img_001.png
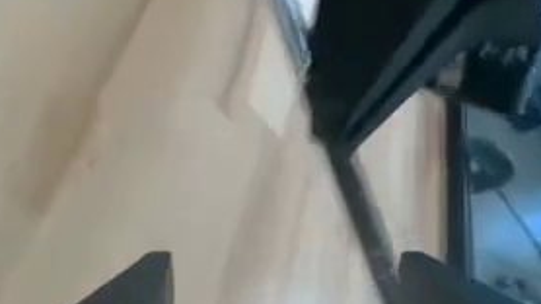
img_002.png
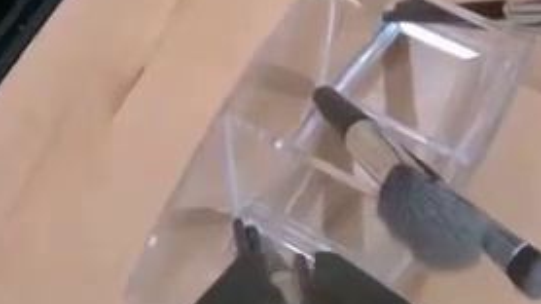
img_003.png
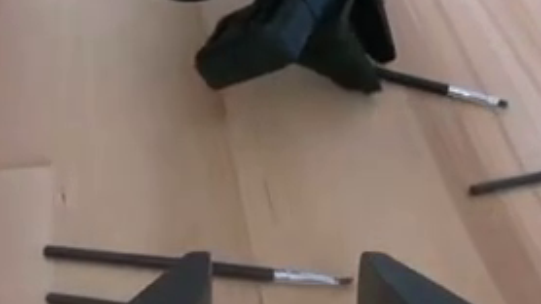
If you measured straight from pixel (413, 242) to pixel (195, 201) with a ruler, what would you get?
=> It comes to 110 mm.
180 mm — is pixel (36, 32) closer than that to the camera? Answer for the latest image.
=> Nope.
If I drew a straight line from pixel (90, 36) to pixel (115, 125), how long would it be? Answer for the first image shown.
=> Around 49 mm.
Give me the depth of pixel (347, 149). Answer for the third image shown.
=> 349 mm from the camera.
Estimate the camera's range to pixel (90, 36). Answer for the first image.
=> About 323 mm.
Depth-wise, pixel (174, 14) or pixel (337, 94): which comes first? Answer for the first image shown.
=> I'd say pixel (337, 94).
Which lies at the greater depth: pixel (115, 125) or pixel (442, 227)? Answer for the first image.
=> That's pixel (442, 227).
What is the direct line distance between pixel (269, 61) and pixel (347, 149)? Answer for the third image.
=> Close to 74 mm.
